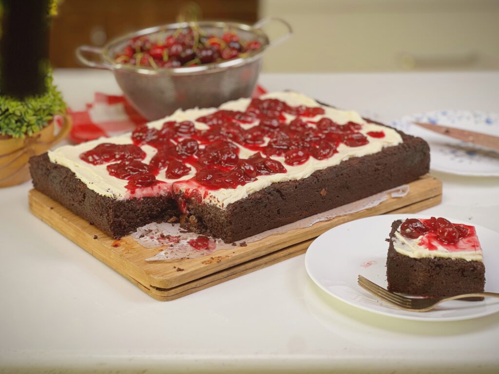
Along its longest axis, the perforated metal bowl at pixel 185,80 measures 23.8 cm.
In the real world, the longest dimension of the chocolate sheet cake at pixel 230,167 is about 37.9 cm.
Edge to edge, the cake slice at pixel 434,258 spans 6.3 cm.
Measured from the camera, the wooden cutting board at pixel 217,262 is 82.2 cm away.
